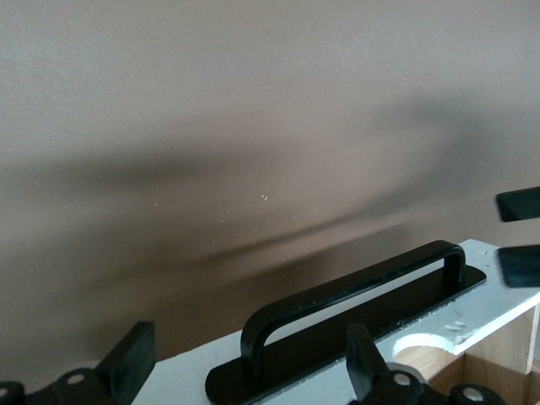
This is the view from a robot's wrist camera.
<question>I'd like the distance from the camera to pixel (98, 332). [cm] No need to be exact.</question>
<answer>27 cm</answer>
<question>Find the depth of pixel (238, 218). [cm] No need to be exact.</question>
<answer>31 cm</answer>
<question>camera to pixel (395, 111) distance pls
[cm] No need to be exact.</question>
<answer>37 cm</answer>
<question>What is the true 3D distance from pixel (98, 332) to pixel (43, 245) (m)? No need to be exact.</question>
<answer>0.09 m</answer>
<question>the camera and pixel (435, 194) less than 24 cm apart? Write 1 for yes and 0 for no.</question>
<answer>0</answer>
